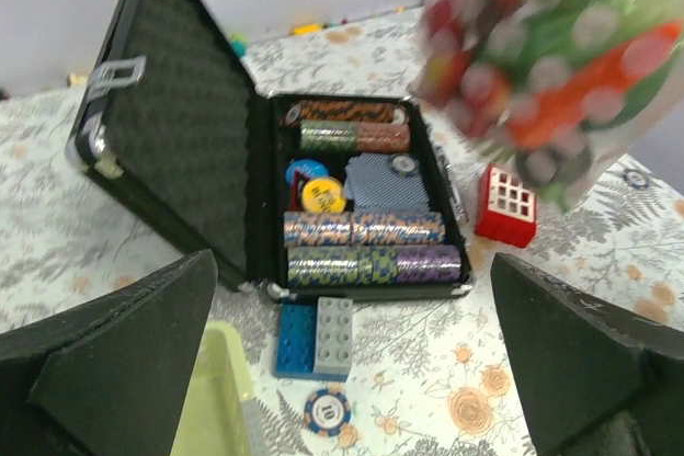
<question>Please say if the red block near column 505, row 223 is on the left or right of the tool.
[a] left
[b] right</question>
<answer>[b]</answer>
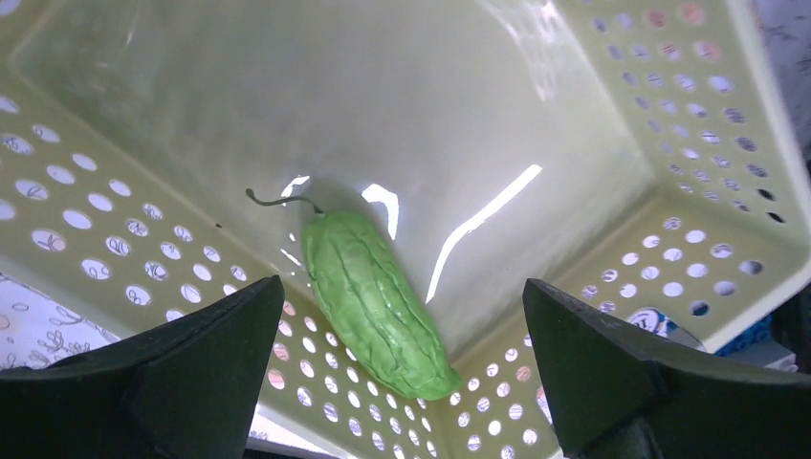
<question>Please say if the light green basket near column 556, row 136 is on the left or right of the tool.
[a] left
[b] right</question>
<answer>[b]</answer>
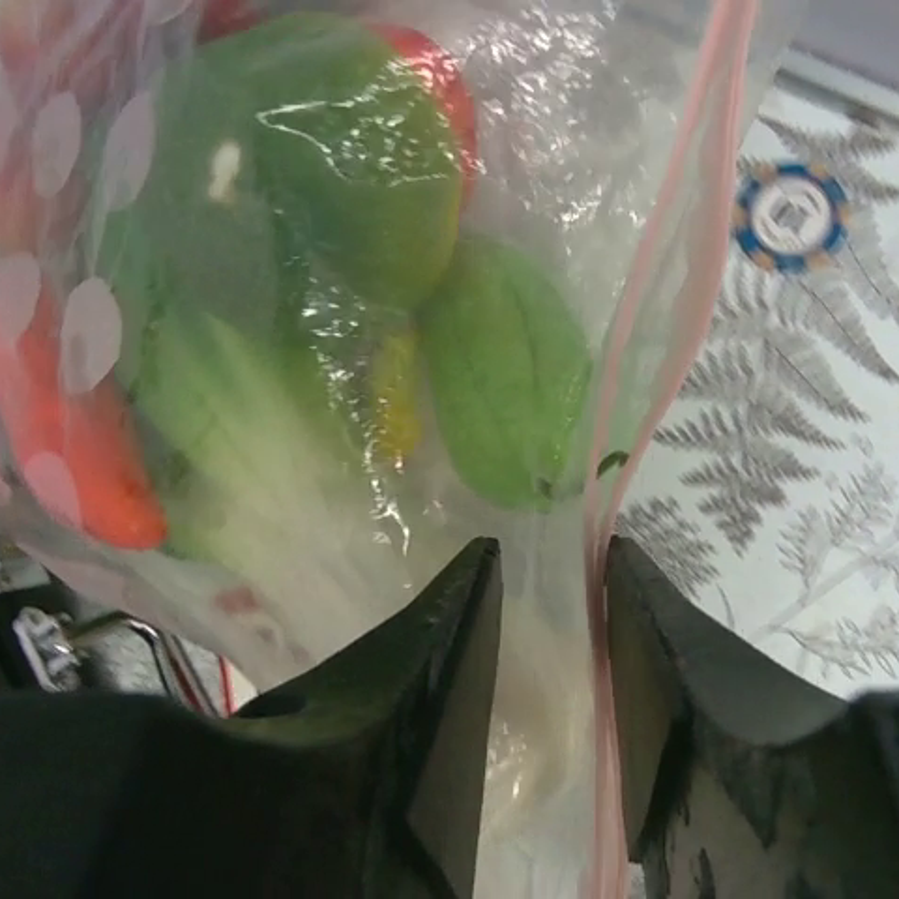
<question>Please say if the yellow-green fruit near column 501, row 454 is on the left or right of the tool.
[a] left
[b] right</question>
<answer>[a]</answer>
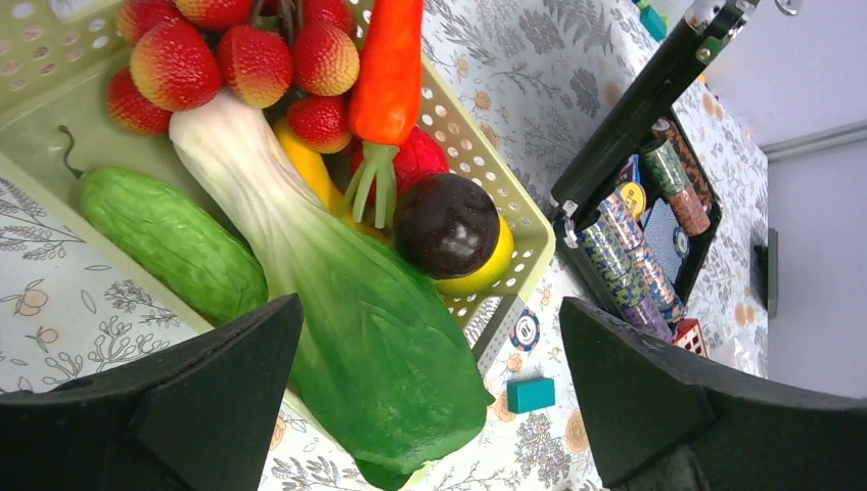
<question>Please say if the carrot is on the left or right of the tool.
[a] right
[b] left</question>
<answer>[b]</answer>
